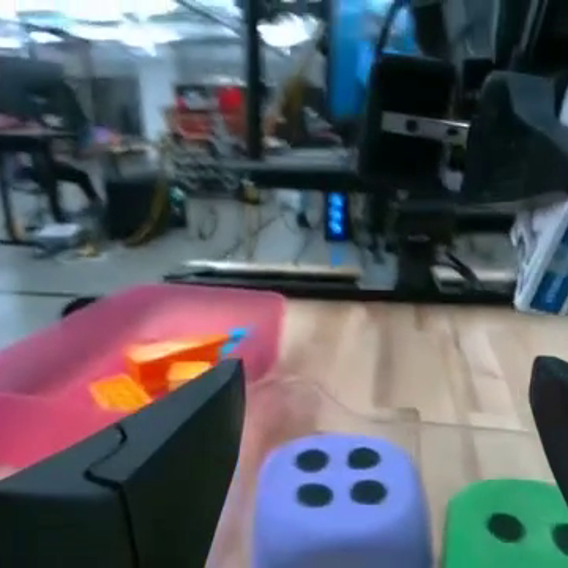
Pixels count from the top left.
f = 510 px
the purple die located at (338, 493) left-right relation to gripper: Left.
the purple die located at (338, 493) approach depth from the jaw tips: 9.9cm.
